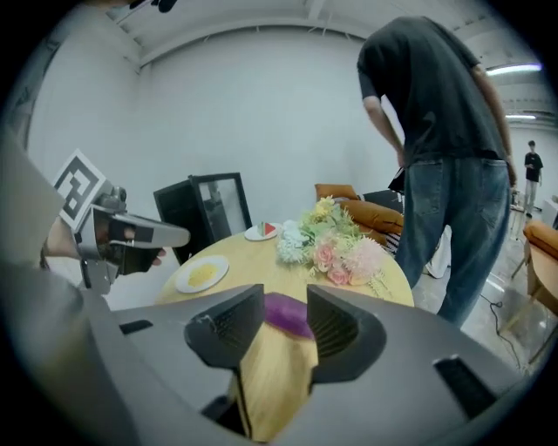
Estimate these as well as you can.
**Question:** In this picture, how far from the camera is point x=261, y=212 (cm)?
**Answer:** Roughly 117.5 cm.

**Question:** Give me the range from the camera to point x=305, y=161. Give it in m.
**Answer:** Roughly 1.087 m.

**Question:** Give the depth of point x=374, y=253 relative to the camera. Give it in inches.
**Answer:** Roughly 7.4 in.

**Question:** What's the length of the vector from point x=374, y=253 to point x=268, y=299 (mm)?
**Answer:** Roughly 180 mm.

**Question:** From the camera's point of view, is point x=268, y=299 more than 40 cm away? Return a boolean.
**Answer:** False

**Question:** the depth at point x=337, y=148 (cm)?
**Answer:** Roughly 108.0 cm.

